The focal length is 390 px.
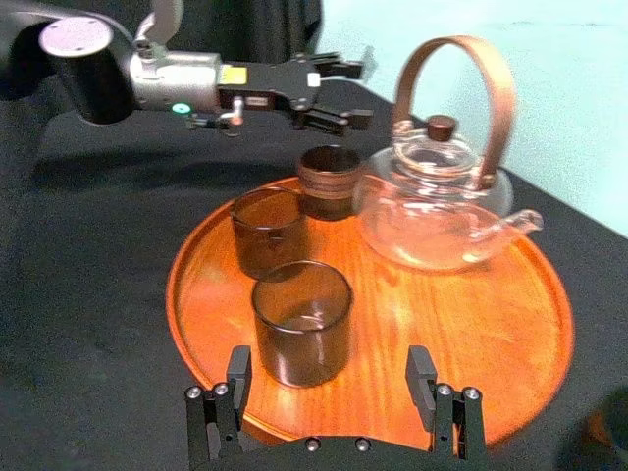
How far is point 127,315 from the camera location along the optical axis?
0.32 m

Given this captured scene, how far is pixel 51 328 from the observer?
307 millimetres

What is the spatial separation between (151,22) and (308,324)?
0.929ft

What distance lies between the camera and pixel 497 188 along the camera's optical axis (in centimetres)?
32.9

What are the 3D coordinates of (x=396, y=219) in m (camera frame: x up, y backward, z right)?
(0.019, -0.338, 0.070)

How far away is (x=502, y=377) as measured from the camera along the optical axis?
0.27m

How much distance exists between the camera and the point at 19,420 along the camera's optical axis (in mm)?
247

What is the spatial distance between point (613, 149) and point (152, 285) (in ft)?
1.57

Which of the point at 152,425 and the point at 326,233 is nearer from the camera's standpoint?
the point at 152,425

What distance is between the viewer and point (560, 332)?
0.948 feet

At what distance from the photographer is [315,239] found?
0.40 metres

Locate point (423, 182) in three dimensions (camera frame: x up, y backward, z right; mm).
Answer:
(50, -327, 91)

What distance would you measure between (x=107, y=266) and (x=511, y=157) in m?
0.51

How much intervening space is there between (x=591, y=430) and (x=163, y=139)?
2.034 feet

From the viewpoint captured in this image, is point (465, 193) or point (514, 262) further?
point (514, 262)

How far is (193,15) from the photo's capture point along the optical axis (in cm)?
88.6

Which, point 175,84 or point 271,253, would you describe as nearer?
point 271,253

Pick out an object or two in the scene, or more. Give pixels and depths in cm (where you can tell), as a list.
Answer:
- brown glass (329, 182)
- tray (470, 324): 30.6 cm
